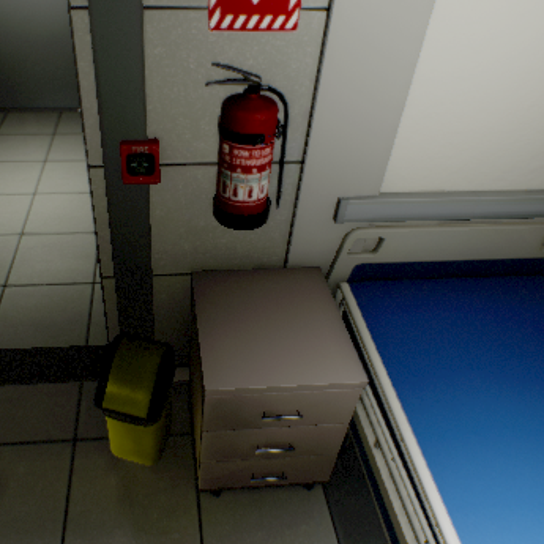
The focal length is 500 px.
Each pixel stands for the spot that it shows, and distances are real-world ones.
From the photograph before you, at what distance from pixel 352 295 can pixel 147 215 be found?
778mm

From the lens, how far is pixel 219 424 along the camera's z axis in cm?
166

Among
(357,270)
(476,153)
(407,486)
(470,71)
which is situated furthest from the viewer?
(357,270)

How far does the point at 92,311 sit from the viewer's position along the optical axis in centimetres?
263

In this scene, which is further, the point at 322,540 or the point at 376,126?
the point at 322,540

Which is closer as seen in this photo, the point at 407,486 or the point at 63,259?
the point at 407,486

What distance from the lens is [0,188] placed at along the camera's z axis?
3423mm

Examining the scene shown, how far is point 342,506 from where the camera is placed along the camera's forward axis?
2048 mm

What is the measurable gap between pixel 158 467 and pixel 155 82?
1.48 m

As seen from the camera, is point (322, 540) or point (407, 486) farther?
point (322, 540)

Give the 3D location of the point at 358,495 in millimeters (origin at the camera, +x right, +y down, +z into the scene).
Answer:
(322, 875, 2093)

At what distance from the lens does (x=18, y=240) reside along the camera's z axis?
3003 millimetres

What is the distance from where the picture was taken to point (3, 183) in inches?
137

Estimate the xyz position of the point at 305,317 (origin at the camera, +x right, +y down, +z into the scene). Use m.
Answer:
(0.10, 0.16, 1.81)

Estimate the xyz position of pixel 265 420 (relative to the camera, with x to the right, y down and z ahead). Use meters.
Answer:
(-0.03, 0.47, 1.63)

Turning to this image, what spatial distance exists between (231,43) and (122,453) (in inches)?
62.5

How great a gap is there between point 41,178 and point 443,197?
2.91 metres

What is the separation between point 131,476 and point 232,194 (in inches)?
48.1

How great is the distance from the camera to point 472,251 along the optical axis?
2144 mm

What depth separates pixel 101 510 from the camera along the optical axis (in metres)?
1.87

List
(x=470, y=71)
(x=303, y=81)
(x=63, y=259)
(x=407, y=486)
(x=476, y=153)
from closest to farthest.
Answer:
(x=407, y=486)
(x=303, y=81)
(x=470, y=71)
(x=476, y=153)
(x=63, y=259)

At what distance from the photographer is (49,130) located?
4.21 m

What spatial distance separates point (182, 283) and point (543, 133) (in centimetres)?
140
